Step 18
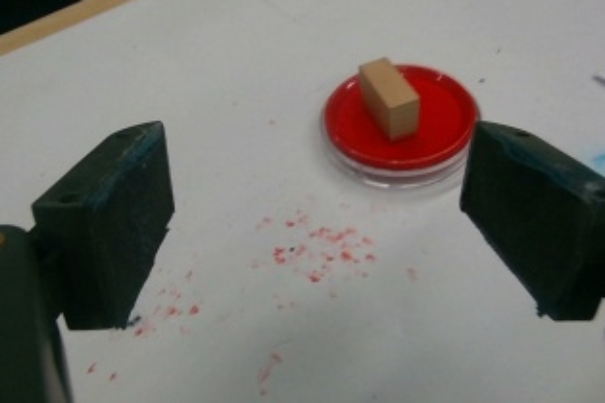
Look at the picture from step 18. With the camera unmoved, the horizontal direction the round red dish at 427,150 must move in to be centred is left.
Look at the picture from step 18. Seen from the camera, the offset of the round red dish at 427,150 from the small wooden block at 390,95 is 1.8 cm right, 2.5 cm down and 0.6 cm forward.
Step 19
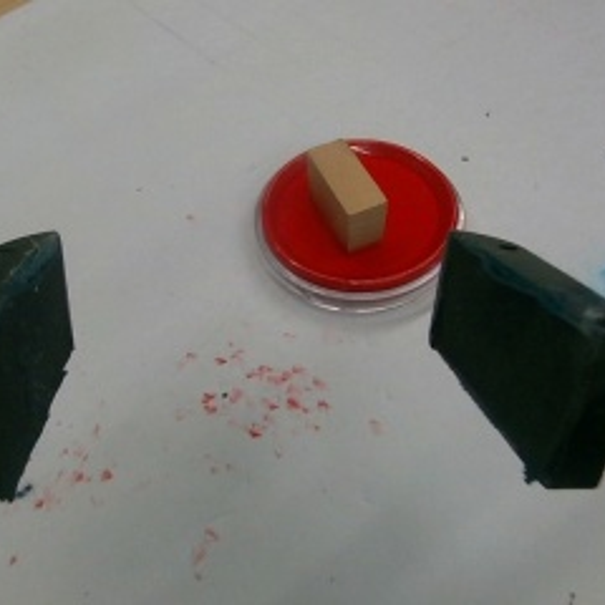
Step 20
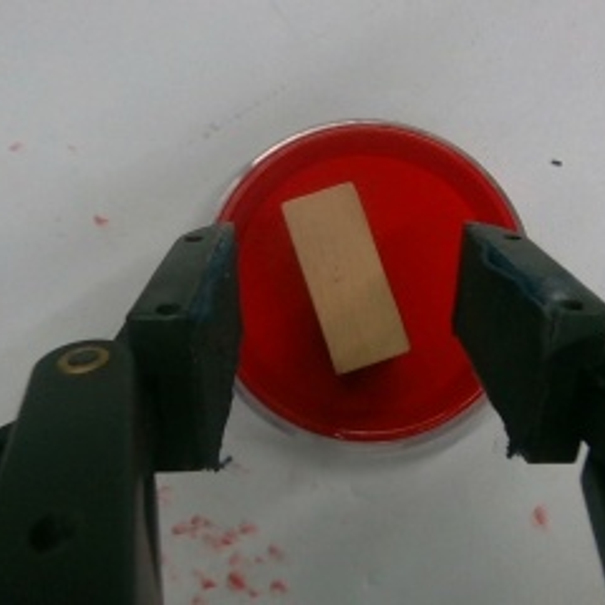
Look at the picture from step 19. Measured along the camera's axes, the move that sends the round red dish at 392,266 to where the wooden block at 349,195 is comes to 1.8 cm left, 2.4 cm up and 0.9 cm back.
